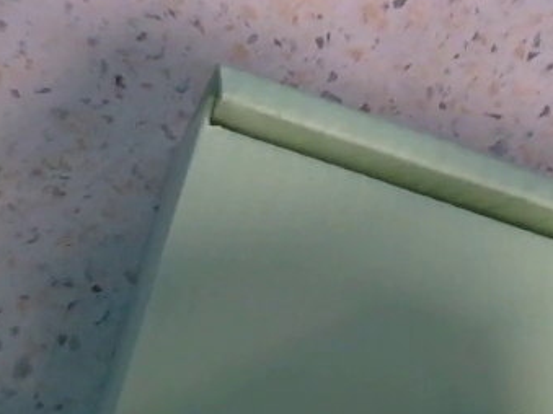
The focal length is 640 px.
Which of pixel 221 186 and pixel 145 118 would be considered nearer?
pixel 221 186

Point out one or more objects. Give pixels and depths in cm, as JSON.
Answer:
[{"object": "paper box", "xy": [364, 382], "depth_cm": 8.9}]

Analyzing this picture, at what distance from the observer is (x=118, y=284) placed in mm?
122

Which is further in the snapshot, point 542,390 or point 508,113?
point 508,113

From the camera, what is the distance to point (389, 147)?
0.094 meters

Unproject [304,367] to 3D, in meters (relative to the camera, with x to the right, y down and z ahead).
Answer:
(0.004, 0.022, 0.087)

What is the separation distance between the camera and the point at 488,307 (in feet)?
0.316

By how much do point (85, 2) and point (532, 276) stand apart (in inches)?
3.83

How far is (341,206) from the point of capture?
9.4 cm

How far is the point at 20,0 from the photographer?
12.4cm

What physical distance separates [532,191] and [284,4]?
0.068m

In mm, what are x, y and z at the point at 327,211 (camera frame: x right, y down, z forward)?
(7, 1, 93)

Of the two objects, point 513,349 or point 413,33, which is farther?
point 413,33

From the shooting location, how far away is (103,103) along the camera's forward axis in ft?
0.413

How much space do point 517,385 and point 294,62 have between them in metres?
0.077

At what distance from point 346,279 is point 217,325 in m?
0.019

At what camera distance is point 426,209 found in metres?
0.097

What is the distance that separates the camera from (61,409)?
0.116 m
